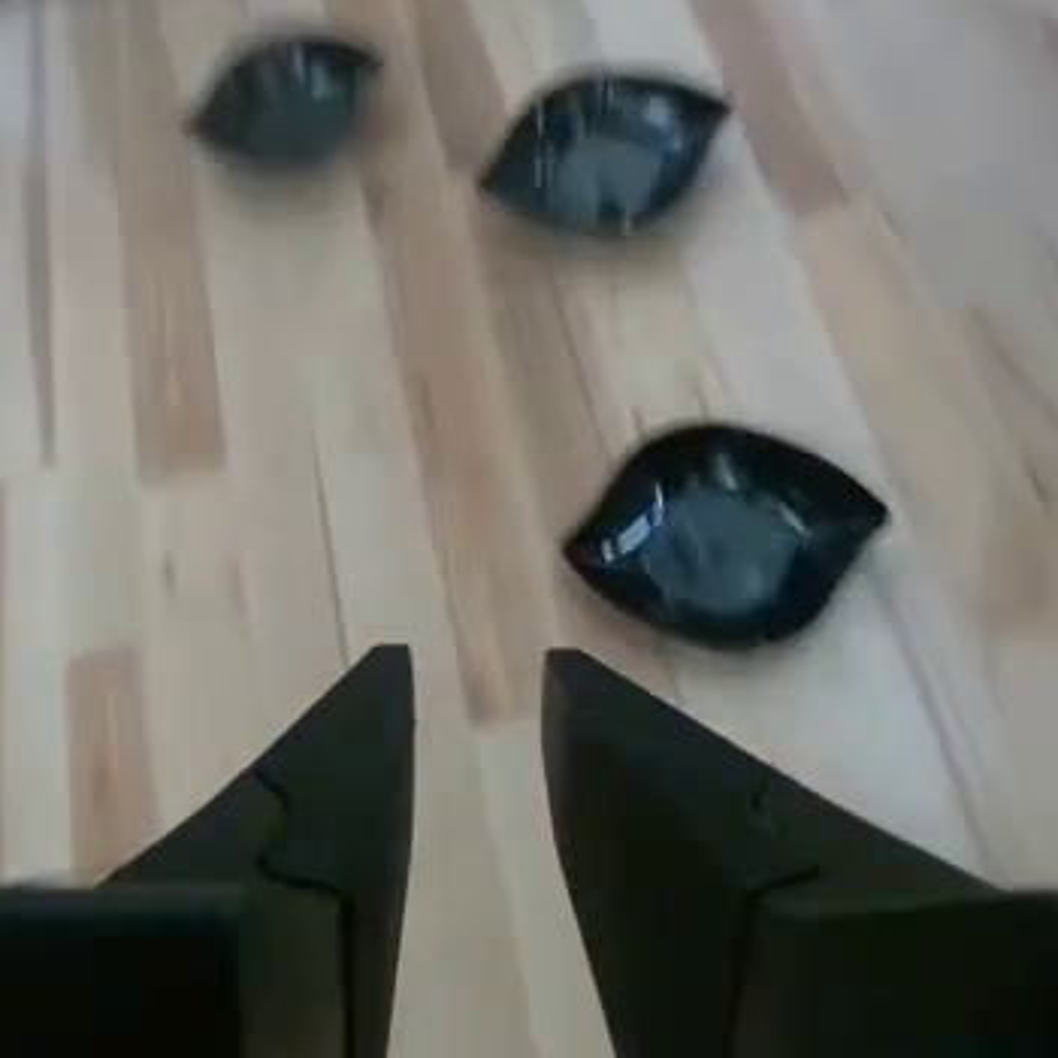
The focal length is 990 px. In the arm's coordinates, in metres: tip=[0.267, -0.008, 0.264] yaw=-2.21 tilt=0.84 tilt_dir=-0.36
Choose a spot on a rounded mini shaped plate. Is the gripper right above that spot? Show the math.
Rounded mini shaped plate: pixel (717, 545)
Spot straight below the gripper: (640, 887)
Error right in the picture ~ 0.041 m
Error up in the picture ~ 0.111 m
Picture right, in the arm's axes = (cos(yaw), sin(yaw)) = (cos(-2.21), sin(-2.21)) = (-0.597, -0.803)
Picture up, in the arm's axes = (-sin(yaw), cos(yaw)) = (0.803, -0.597)
Move = error right * picture right + error up * picture up = 0.041 * (-0.597, -0.803) + 0.111 * (0.803, -0.597) = (0.065, -0.099) m
New position = tip + move = (0.267, -0.008) + (0.065, -0.099) = (0.332, -0.107) m
Distance to move = sqrt(0.065**2 + (-0.099)**2) = 0.118 m
Lined up (within 0.02 m)? 0.118 >= 0.02, so no
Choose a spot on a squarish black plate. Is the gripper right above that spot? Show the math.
Squarish black plate: pixel (279, 110)
Spot straight below the gripper: (640, 887)
Error right in the picture ~ -0.133 m
Error up in the picture ~ 0.361 m
Picture right, in the arm's axes = (cos(yaw), sin(yaw)) = (cos(-2.21), sin(-2.21)) = (-0.597, -0.803)
Picture up, in the arm's axes = (-sin(yaw), cos(yaw)) = (0.803, -0.597)
Move = error right * picture right + error up * picture up = -0.133 * (-0.597, -0.803) + 0.361 * (0.803, -0.597) = (0.369, -0.109) m
New position = tip + move = (0.267, -0.008) + (0.369, -0.109) = (0.636, -0.117) m
Distance to move = sqrt(0.369**2 + (-0.109)**2) = 0.385 m
Lined up (within 0.02 m)? 0.385 >= 0.02, so no
